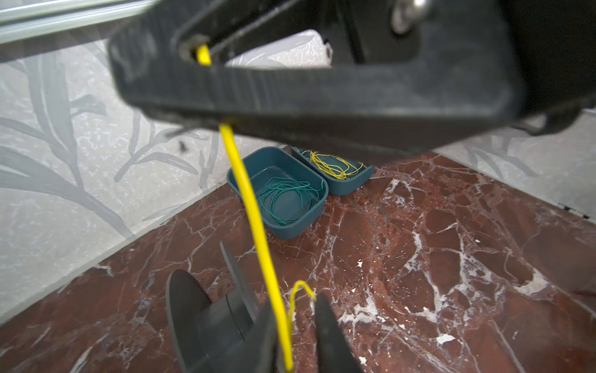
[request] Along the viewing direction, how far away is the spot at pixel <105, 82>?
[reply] around 0.373 m
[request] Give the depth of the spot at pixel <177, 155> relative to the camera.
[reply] around 0.516 m
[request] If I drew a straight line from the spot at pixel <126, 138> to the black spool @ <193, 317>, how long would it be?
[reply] around 0.379 m
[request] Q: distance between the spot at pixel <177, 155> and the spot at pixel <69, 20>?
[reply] around 0.269 m
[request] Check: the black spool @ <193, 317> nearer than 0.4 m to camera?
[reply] yes
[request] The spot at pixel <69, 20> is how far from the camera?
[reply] around 0.291 m
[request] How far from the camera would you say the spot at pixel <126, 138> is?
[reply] around 0.432 m
